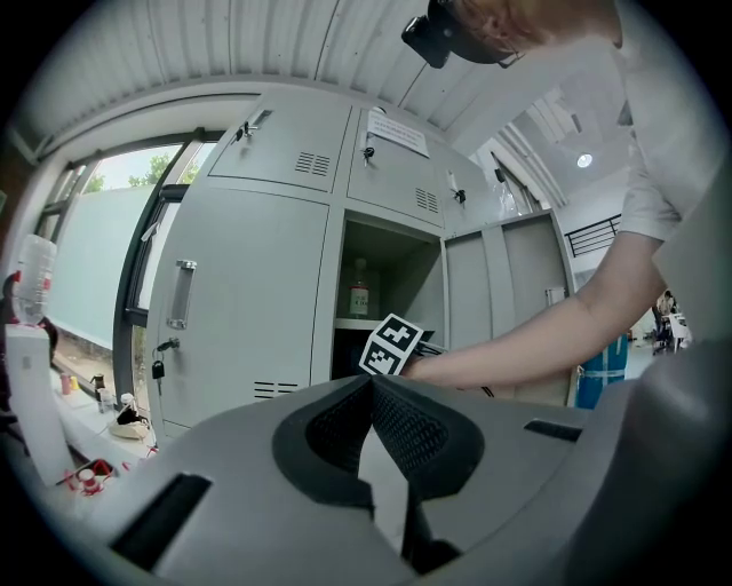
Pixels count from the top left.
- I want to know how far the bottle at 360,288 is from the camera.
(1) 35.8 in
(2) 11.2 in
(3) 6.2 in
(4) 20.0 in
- (4) 20.0 in
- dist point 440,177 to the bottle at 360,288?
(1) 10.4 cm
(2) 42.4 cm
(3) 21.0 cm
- (2) 42.4 cm
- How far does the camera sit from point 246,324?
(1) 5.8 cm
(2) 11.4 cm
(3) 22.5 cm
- (3) 22.5 cm
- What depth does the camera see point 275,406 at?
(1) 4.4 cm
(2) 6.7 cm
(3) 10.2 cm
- (2) 6.7 cm
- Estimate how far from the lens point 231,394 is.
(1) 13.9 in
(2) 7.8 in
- (2) 7.8 in
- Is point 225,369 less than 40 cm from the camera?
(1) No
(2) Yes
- (2) Yes
